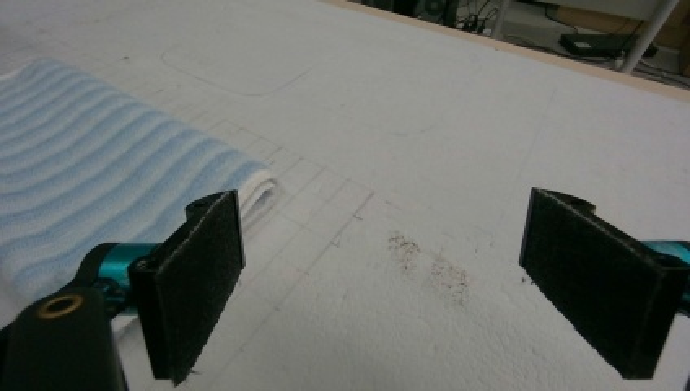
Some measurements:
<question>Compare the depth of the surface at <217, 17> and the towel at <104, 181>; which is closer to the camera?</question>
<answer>the towel at <104, 181></answer>
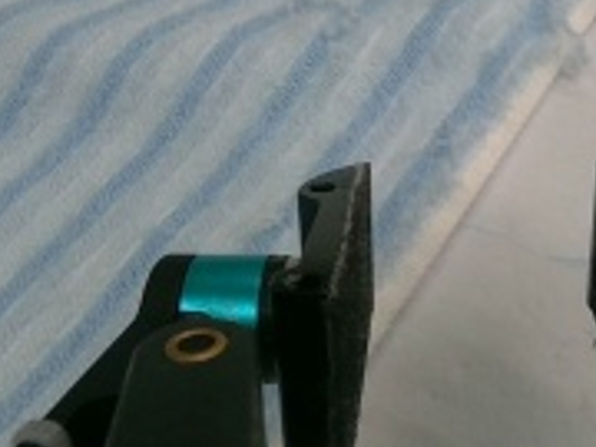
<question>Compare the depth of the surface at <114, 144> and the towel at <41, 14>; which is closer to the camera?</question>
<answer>the surface at <114, 144></answer>
